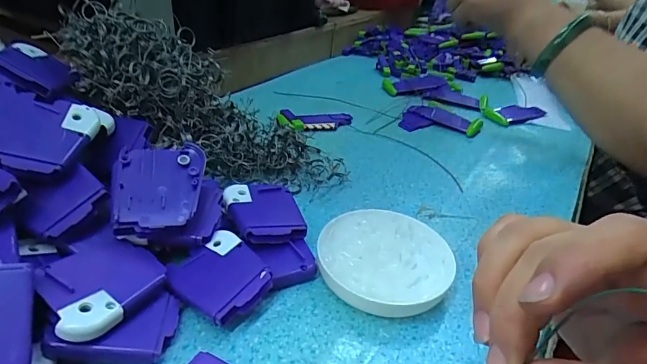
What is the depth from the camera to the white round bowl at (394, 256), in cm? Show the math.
Edges: (316, 262), (456, 262)
Actual size across the view ≈ 9.6 cm
Apparent size = 456 - 316 = 140 px
Focal length ≈ 420 px
Depth = focal length · actual size / apparent size = 420 · 9.6 / 140 = 28.8 cm
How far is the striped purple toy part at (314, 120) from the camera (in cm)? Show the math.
Edges: (276, 117), (351, 122)
Actual size across the view ≈ 8.7 cm
Apparent size = √((351 - 276)² + (122 - 117)²) = 75 px
Depth = focal length · actual size / apparent size = 420 · 8.7 / 75 = 48.7 cm
